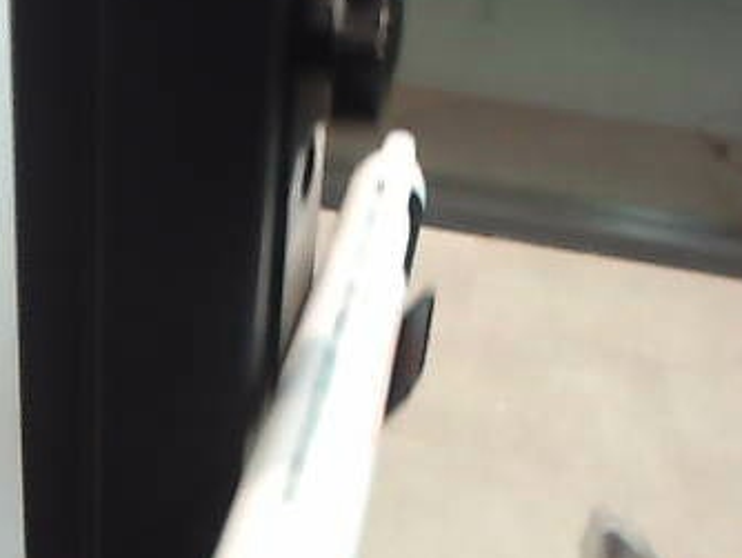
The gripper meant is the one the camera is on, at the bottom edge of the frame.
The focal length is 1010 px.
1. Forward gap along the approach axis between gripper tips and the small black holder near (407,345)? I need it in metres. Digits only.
0.051
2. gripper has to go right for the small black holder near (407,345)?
Yes
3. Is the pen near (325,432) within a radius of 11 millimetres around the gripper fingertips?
No
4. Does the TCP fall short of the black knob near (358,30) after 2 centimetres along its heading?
Yes
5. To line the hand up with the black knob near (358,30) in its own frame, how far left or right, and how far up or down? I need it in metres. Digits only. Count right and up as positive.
[0.009, 0.034]
